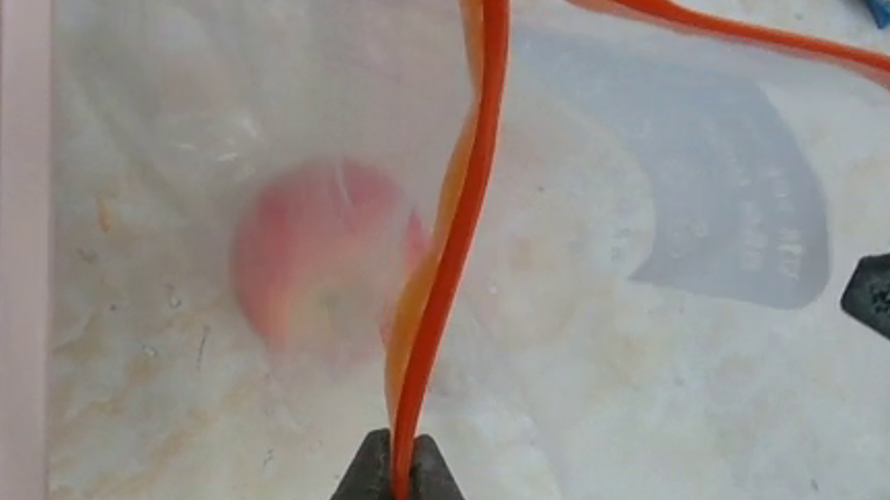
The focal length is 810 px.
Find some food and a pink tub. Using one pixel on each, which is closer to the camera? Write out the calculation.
Food: pixel (327, 255), depth ≈ 37.3 cm
Pink tub: pixel (21, 271), depth ≈ 19.1 cm
Depths: 19.1 < 37.3
Closer: pink tub
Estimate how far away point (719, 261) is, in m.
0.465
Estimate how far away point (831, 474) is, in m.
0.486
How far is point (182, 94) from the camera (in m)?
0.353
